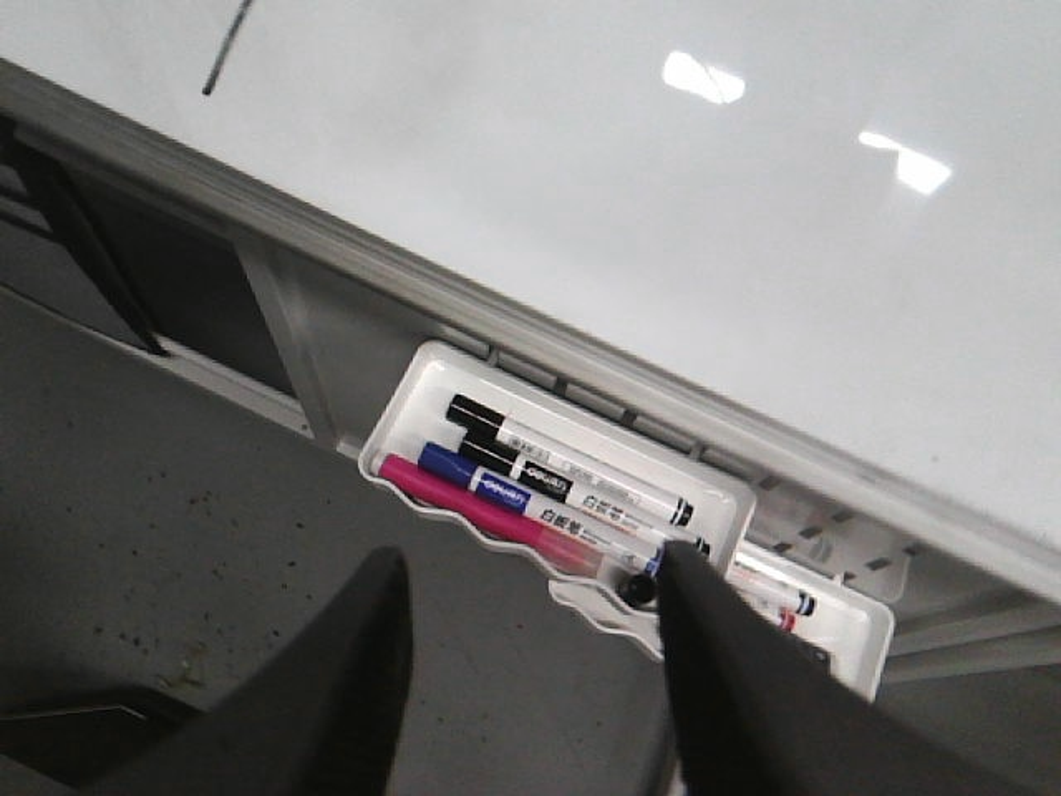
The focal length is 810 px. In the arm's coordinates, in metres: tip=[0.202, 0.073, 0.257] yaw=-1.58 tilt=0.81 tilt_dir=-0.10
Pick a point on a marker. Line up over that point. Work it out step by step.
Marker: pixel (484, 422)
Going straight down, the gripper lands at: (468, 756)
Error right in the picture ≈ 0.001 m
Error up in the picture ≈ 0.150 m
Picture right, in the arm's axes = (cos(yaw), sin(yaw)) = (cos(-1.58), sin(-1.58)) = (-0.009, -1.000)
Picture up, in the arm's axes = (-sin(yaw), cos(yaw)) = (1.000, -0.009)
Move = error right × picture right + error up × picture up = 0.001 × (-0.009, -1.000) + 0.150 × (1.000, -0.009) = (0.150, -0.002) m
Goal = tip + move = (0.202, 0.073) + (0.150, -0.002) = (0.352, 0.071) m
Length of the move = √(0.150² + (-0.002)²) = 0.150 m
Lined up before moving (within 0.02 m)? 0.150 ≥ 0.02, so no
